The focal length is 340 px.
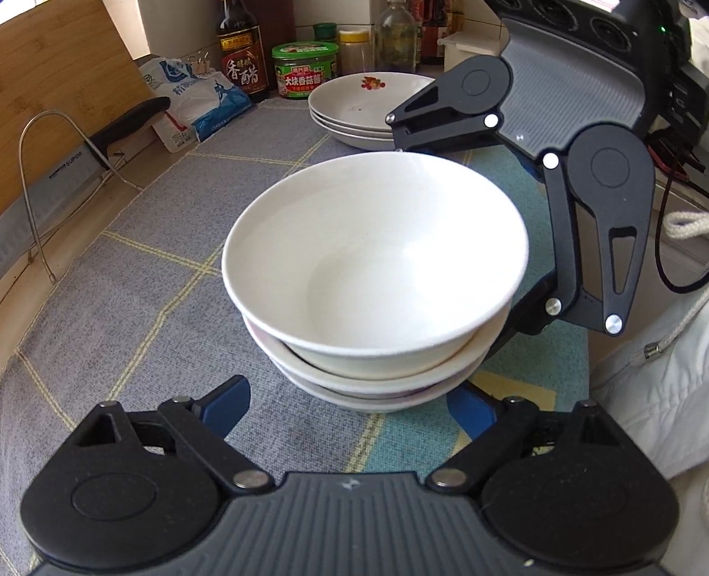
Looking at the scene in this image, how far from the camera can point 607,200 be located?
0.340 ft

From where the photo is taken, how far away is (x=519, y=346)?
0.622 ft

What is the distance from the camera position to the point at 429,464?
0.149 metres

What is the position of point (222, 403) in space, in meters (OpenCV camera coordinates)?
(-0.049, 0.042, 0.112)

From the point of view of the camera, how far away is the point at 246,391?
0.431 feet

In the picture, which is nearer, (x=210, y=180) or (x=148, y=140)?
(x=210, y=180)

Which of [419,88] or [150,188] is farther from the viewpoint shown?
[419,88]

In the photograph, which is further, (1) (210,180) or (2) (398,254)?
(1) (210,180)

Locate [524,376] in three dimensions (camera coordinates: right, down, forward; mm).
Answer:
(101, 52, 177)

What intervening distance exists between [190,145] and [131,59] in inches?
6.22

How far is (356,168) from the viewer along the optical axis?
15.2 cm

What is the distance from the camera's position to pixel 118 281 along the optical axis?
0.755ft

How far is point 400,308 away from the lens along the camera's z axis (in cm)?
14.7

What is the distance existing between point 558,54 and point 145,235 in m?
0.338

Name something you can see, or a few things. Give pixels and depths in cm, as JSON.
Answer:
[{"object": "green tin", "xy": [303, 70], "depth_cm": 41.9}, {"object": "grey checked mat", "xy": [141, 312], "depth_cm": 21.1}, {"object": "salt bag", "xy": [196, 101], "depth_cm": 36.8}]

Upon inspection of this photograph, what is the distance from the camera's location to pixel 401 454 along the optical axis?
15.3 centimetres

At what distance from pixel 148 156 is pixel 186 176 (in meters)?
0.134

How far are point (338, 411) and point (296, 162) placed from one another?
0.836 ft
